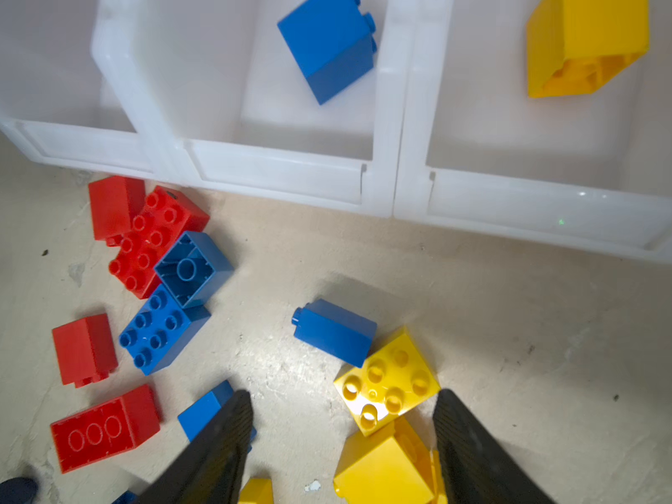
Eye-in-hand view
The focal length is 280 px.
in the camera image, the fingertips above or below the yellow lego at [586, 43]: below
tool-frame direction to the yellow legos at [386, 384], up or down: down
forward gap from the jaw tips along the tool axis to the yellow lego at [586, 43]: 80 mm
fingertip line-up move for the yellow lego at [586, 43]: right: 104 mm, up: 106 mm
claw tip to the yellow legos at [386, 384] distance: 62 mm
